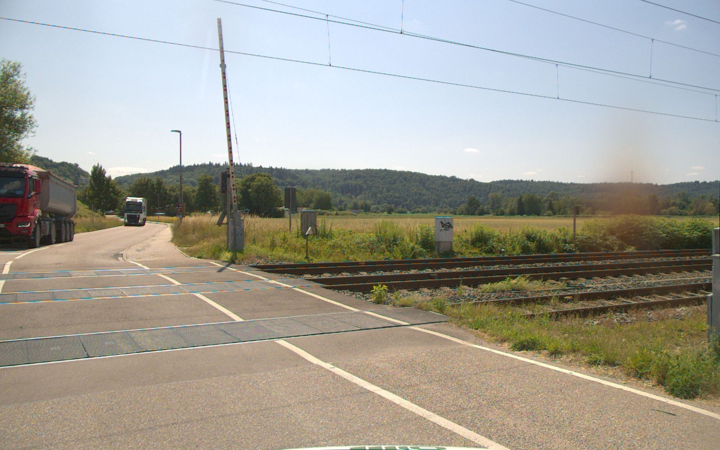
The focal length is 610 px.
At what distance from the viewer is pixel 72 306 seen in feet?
33.4

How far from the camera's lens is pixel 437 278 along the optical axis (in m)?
16.5

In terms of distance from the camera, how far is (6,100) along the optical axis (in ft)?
124

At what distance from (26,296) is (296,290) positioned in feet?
16.9

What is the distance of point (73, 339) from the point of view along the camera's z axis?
7.76 meters

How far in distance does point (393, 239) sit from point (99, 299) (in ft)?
49.9

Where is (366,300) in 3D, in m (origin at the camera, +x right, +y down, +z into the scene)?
(0.01, 1.42, 11.44)

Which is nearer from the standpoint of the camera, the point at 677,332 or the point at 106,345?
the point at 106,345

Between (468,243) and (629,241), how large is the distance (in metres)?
10.0

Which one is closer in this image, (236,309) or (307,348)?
(307,348)

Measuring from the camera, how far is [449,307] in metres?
10.5

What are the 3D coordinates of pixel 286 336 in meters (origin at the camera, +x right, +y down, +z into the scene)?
(-1.06, 1.48, 8.12)

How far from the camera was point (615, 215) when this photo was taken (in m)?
32.3

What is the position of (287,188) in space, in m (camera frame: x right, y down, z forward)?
(-3.17, -1.26, 24.38)

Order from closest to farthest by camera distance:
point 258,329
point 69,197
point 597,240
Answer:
point 258,329
point 597,240
point 69,197

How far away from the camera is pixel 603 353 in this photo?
6.49 meters

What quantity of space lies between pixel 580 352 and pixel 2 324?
7.93 metres

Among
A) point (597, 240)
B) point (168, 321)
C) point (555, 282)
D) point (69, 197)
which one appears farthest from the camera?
point (69, 197)

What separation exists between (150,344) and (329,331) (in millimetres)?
2368

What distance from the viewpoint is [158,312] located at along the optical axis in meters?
9.85

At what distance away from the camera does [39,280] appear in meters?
14.0

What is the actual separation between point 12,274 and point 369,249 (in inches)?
488

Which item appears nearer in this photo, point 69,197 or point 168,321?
point 168,321
